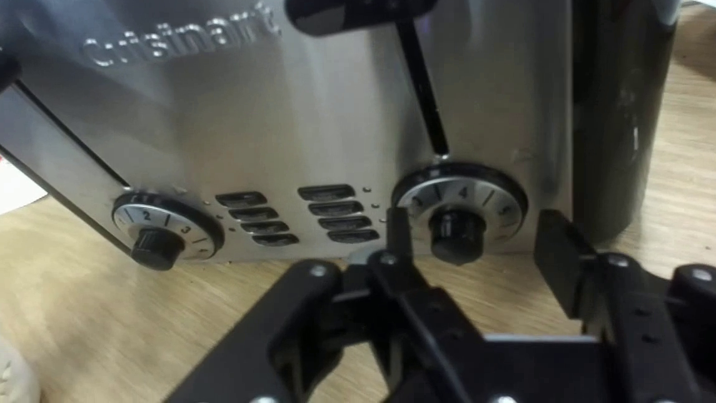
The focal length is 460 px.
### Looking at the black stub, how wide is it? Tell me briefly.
Probably around 0.7 in.

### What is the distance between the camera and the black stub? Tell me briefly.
The black stub sits about 6.3 in away.

